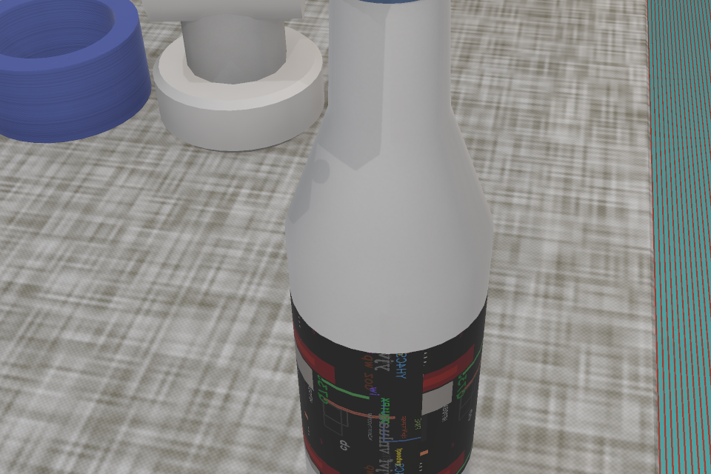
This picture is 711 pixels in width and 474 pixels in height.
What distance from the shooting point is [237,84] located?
1.720ft

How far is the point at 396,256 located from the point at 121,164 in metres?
0.322

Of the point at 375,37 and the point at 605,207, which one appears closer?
the point at 375,37

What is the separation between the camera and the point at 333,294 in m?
0.254

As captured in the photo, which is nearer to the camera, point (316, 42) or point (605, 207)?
point (605, 207)

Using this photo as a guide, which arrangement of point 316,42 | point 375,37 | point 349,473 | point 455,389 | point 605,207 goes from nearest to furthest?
point 375,37, point 455,389, point 349,473, point 605,207, point 316,42

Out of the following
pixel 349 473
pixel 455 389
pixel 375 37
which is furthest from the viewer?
pixel 349 473

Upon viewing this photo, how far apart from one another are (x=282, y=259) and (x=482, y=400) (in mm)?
127

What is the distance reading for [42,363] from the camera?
417mm

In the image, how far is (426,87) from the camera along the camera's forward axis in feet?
0.744

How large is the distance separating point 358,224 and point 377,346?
39 mm

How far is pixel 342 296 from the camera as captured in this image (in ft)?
0.829

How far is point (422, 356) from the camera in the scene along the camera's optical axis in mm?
266

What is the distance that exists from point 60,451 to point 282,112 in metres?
0.226

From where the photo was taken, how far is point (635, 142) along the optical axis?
535mm

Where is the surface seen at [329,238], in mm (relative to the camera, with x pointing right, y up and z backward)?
(-7, 0, -248)

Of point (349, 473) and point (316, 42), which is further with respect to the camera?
point (316, 42)

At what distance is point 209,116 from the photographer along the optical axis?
1.694 feet

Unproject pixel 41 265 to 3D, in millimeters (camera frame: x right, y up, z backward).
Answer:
(-156, -14, -466)

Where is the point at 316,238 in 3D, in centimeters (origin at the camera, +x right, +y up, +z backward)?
(-1.0, -0.1, -25.2)

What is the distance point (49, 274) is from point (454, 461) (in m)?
0.243

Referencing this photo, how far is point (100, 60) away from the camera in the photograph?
1.732 feet

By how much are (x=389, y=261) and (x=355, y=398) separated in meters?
0.055
